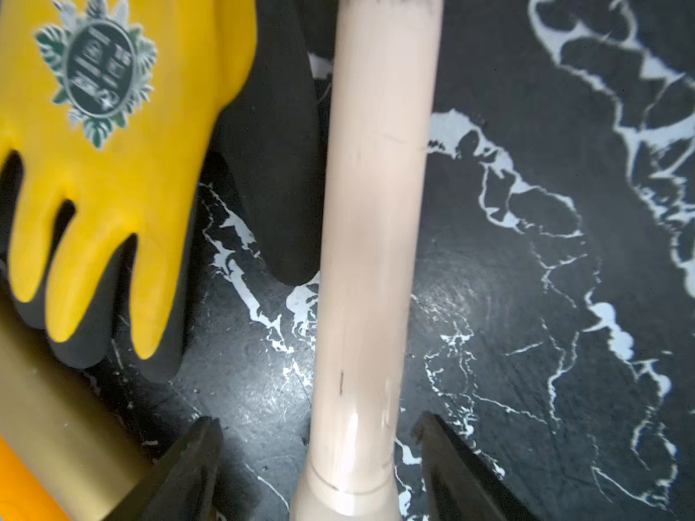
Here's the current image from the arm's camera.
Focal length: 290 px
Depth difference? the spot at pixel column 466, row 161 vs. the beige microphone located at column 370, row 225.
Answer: 2.8 centimeters
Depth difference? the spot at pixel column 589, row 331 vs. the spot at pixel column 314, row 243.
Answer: 2.0 centimeters
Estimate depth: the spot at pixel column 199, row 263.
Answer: 12.8 centimeters
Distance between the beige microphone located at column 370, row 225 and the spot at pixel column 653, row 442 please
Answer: 16.8 centimeters
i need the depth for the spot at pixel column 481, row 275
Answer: 12.8 centimeters
